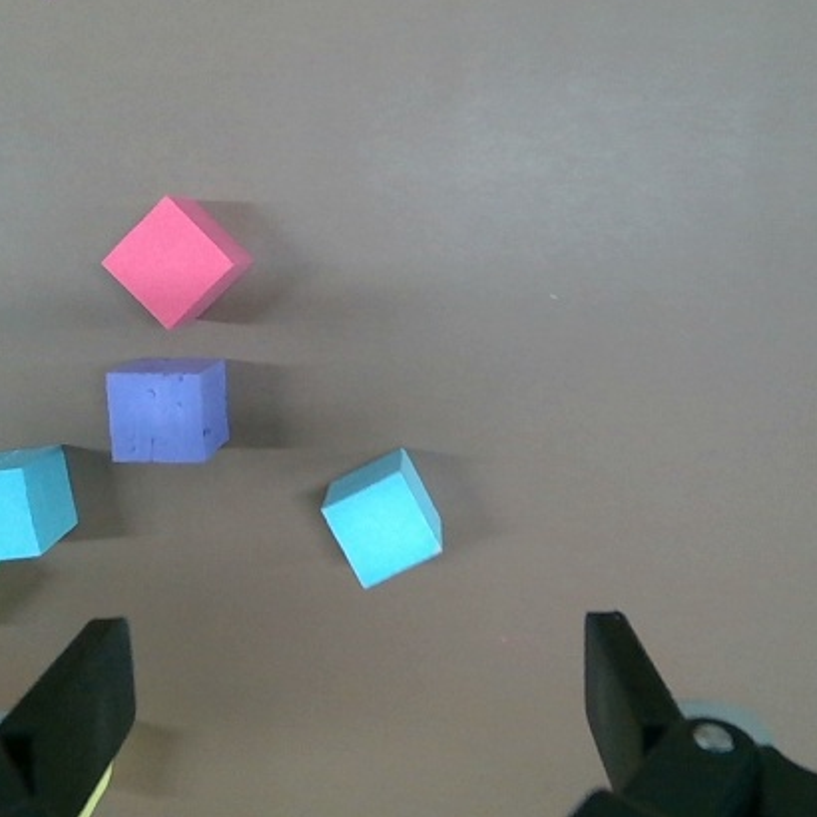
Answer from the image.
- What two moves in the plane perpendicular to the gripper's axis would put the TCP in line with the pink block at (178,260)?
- 130 mm to the left; 75 mm up
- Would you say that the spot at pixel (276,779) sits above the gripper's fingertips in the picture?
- no
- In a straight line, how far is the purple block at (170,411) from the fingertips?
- 357 mm
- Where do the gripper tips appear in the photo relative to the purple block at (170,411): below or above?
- below
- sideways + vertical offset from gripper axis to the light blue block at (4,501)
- 253 mm to the left; 83 mm down
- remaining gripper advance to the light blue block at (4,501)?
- 335 mm
